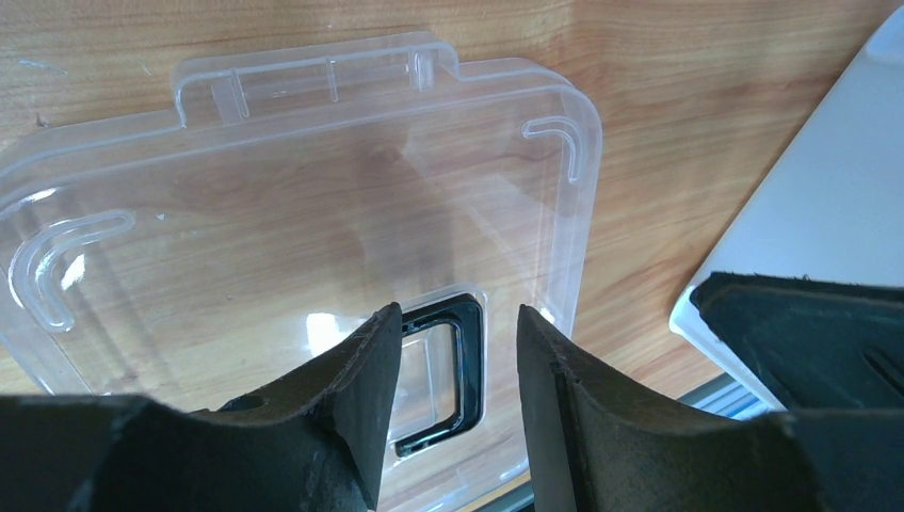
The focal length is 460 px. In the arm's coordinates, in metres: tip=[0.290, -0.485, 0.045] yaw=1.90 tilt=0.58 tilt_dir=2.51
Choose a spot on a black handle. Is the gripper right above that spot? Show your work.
Black handle: pixel (456, 312)
Where the gripper would land: (416, 266)
Gap right in the picture ≈ 0.007 m
Gap up in the picture ≈ -0.011 m
Picture right, in the arm's axes = (cos(yaw), sin(yaw)) = (cos(1.90), sin(1.90)) = (-0.323, 0.946)
Picture up, in the arm's axes = (-sin(yaw), cos(yaw)) = (-0.946, -0.323)
Move = gap right × picture right + gap up × picture up = 0.007 × (-0.323, 0.946) + (-0.011) × (-0.946, -0.323) = (0.008, 0.010) m
Target = tip + move = (0.290, -0.485) + (0.008, 0.010) = (0.298, -0.475) m
Length of the move = √(0.008² + 0.010²) = 0.013 m
Lined up (within 0.02 m)? 0.013 < 0.02, so yes
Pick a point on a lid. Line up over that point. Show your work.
Lid: pixel (359, 175)
Where the gripper would land: (416, 266)
Gap right in the picture ≈ -0.018 m
Gap up in the picture ≈ 0.040 m
Picture right, in the arm's axes = (cos(yaw), sin(yaw)) = (cos(1.90), sin(1.90)) = (-0.323, 0.946)
Picture up, in the arm's axes = (-sin(yaw), cos(yaw)) = (-0.946, -0.323)
Move = gap right × picture right + gap up × picture up = -0.018 × (-0.323, 0.946) + 0.040 × (-0.946, -0.323) = (-0.032, -0.030) m
Target = tip + move = (0.290, -0.485) + (-0.032, -0.030) = (0.258, -0.515) m
Length of the move = √((-0.032)² + (-0.030)²) = 0.044 m
Already lined up (within 0.02 m)? 0.044 ≥ 0.02, so no
